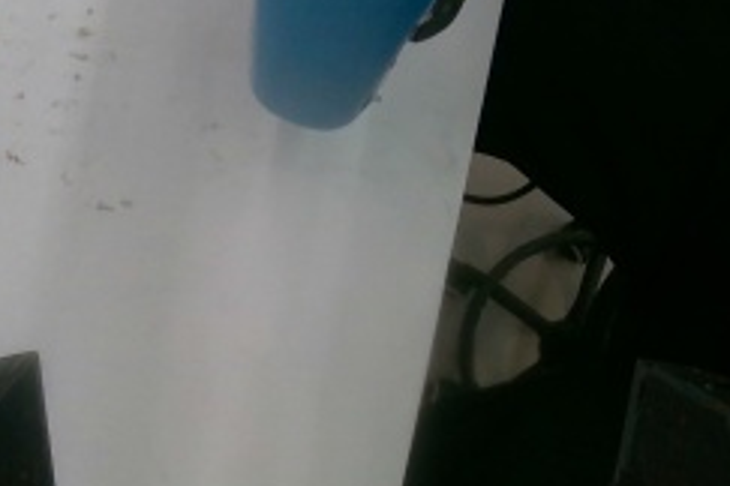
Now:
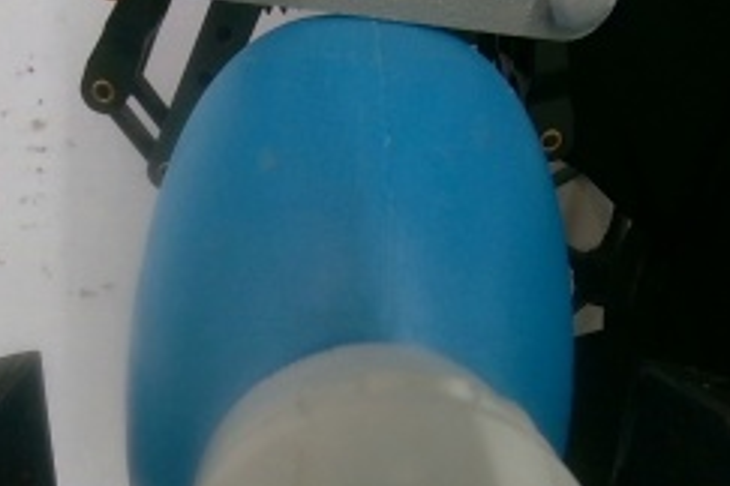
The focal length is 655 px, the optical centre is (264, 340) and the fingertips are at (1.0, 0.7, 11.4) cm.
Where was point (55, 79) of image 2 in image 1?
out of view
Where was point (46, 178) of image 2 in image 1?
[82, 86]
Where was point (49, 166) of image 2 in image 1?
[87, 75]
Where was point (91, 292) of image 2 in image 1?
[108, 207]
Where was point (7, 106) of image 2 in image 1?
[56, 10]
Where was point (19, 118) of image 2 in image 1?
[66, 23]
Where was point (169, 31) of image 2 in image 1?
out of view
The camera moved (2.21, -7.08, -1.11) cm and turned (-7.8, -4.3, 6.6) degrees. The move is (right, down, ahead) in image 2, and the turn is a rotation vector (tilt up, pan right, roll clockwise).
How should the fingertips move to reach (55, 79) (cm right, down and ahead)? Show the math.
Match in image 1: out of view, so can't triangulate
Depth ~ 28.0 cm
Right of the camera ~ -9.0 cm
Down from the camera ~ -11.3 cm
From the fingertips = (right, down, depth) - fingertips = (-9.0, -11.3, 28.0) - (1.0, 0.7, 11.4) = (-10.0, -12.0, 16.6) cm
Between the fingers? no
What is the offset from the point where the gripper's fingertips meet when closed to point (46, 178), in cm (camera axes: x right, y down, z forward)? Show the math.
Match in image 1: (82, 86)
Lens distortion: small
Corrected for the turn = (82, 86) rotated by (7.8, 4.3, -6.6) degrees = (90, 5)
Parallax in y = 5 - 178 = -173 px
Pixels from centre = 5 - 340 = -335 px
Depth = (focal length * move down - pixels from centre * move ahead) / parallax = (655 * (-7.08) - (-335) * (-1.11)) / (-173) = (-4637.4 - 371.85) / (-173) = -5009.25 / (-173) = 29.0 cm
Right of the camera = (x - centre x) * depth / focal length = (46 - 264) * 29.0 / 655 = -9.7 cm
Down from the camera = (y - centre y) * depth / focal length = (178 - 340) * 29.0 / 655 = -7.2 cm
From the fingertips = (right, down, depth) - fingertips = (-9.7, -7.2, 29.0) - (1.0, 0.7, 11.4) = (-10.7, -7.9, 17.6) cm
Between the fingers? no
